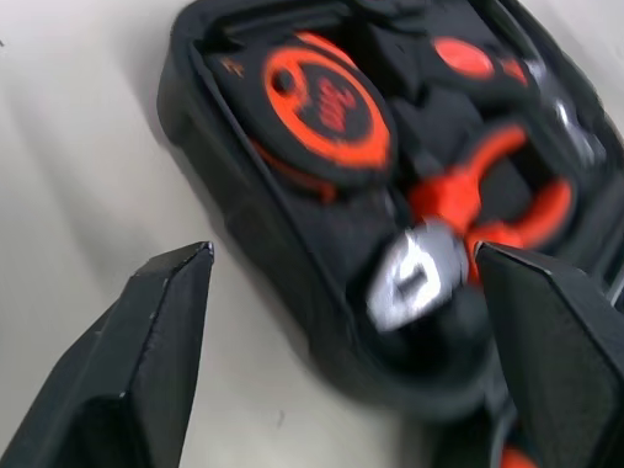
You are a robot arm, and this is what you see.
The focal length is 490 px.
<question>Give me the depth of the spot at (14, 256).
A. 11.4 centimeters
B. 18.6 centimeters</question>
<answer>A. 11.4 centimeters</answer>
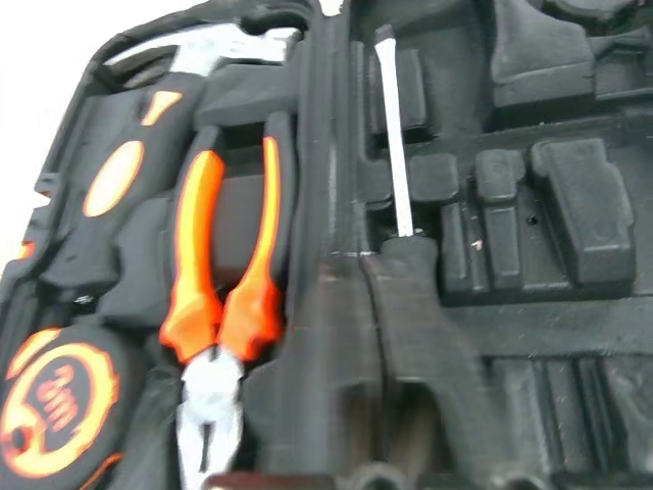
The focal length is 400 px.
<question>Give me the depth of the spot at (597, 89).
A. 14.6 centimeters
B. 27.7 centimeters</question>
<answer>A. 14.6 centimeters</answer>
